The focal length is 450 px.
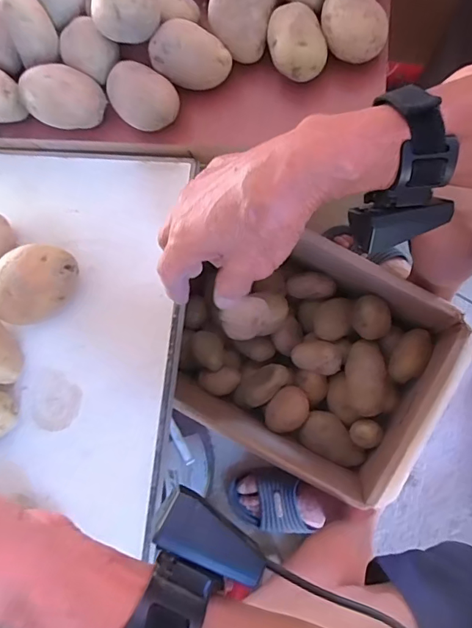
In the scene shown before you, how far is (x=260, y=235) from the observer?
27.0 centimetres

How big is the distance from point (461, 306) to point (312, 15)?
0.53 metres

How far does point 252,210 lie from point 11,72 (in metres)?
0.37

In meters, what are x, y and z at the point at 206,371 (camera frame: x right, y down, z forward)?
(-0.038, 0.088, 0.713)

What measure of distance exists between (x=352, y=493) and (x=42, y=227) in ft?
1.50

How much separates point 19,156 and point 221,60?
0.23 m

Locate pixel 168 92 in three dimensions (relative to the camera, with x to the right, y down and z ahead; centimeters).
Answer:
(-5.7, -20.5, 42.9)

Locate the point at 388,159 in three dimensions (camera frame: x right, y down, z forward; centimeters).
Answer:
(8.9, -9.0, 24.7)

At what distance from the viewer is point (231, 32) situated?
421 millimetres

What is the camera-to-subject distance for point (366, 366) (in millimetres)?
627

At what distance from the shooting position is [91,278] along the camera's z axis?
0.47 metres

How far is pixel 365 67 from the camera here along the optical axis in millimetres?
421

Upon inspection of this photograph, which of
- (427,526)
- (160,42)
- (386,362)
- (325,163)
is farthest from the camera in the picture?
(427,526)

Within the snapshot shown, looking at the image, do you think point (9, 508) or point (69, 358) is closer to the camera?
point (9, 508)

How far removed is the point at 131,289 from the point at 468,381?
1.968ft

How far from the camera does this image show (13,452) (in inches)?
17.95

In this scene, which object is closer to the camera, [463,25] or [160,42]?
[160,42]

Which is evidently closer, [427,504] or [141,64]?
[141,64]

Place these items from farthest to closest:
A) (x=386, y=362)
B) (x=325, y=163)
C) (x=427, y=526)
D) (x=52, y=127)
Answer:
(x=427, y=526), (x=386, y=362), (x=52, y=127), (x=325, y=163)

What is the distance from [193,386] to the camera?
0.71 meters

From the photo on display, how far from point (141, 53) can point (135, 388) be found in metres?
0.32

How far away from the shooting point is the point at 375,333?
0.62m

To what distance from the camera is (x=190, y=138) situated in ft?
1.49
